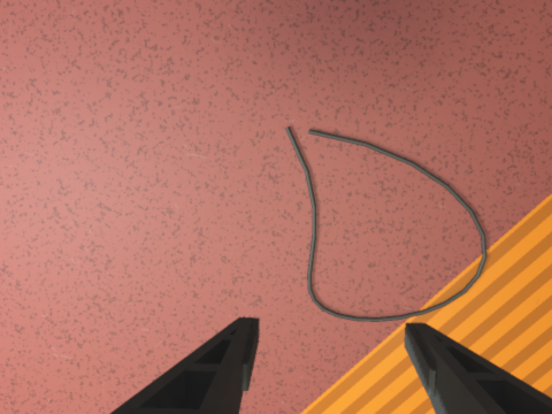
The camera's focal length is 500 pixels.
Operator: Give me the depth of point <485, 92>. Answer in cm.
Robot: Depth: 36.3cm.
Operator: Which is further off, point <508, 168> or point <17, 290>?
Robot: It would be point <17, 290>.
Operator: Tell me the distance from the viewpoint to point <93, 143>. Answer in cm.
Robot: Around 40.4cm.
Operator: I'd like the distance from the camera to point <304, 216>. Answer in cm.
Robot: Roughly 39.6cm from the viewpoint.
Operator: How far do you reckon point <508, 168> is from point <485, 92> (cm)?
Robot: ~6.1cm
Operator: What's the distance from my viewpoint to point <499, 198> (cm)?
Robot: That's 37.7cm.
